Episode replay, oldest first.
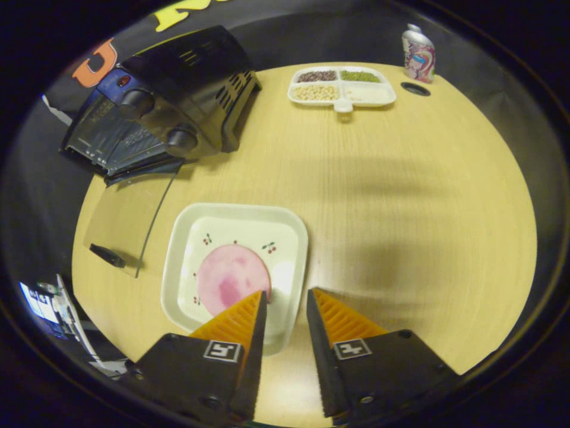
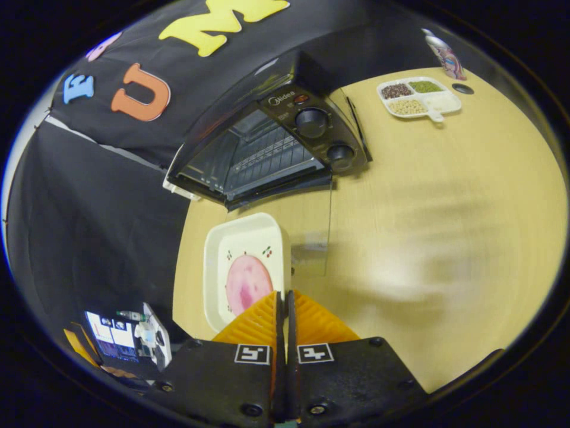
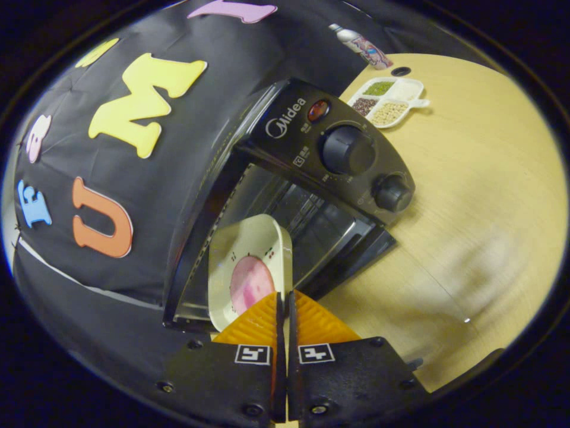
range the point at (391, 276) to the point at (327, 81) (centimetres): 55.3
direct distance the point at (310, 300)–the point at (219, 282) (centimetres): 12.9
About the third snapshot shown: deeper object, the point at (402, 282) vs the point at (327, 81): point at (327, 81)
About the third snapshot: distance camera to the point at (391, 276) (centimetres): 18.2
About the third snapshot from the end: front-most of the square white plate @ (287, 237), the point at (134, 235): square white plate @ (287, 237)
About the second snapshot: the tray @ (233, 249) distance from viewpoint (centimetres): 20.8
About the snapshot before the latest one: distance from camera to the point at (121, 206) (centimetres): 77.2
